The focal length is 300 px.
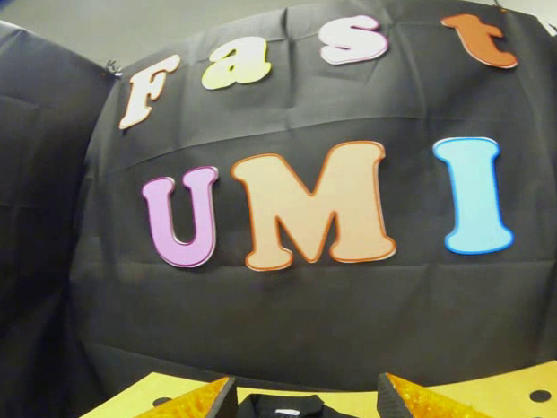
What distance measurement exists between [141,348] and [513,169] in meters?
1.150

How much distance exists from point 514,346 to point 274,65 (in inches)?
39.92

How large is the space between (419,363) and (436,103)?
26.45 inches

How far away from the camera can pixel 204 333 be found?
0.689 meters

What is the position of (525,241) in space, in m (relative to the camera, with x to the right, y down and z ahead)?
(0.522, 0.043, 0.469)

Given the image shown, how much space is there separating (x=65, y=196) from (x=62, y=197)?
0.049 feet

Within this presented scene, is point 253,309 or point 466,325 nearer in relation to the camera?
point 466,325

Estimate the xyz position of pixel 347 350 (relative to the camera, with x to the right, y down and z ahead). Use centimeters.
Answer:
(15.1, 34.3, 56.3)

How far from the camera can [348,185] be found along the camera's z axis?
24.53 inches

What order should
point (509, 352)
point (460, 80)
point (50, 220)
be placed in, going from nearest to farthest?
point (509, 352)
point (460, 80)
point (50, 220)

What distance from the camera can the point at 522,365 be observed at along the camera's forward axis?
1.347 ft

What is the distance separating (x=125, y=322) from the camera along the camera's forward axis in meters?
0.789

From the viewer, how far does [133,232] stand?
833 mm

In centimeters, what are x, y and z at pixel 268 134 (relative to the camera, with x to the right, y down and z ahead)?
(-2.6, -21.5, 72.2)

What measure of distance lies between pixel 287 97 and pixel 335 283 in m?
0.540

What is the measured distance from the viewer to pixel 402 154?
1.956 ft

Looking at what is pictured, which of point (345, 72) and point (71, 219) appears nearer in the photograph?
point (345, 72)

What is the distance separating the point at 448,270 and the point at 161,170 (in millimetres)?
805

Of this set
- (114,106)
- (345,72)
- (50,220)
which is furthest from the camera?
(114,106)

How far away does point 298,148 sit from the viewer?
68.3 cm

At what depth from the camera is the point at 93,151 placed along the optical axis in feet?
3.293

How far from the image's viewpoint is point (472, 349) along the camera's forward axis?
467 mm

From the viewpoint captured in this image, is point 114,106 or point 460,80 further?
point 114,106
